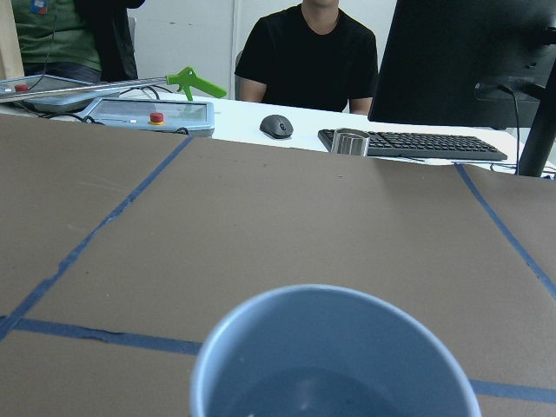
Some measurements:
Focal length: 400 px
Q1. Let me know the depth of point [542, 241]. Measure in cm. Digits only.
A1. 41.9

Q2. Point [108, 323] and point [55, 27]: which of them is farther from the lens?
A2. point [55, 27]

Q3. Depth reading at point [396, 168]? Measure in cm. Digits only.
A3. 57.0

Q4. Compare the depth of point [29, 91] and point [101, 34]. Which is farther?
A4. point [101, 34]

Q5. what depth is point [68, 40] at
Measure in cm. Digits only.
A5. 142.0

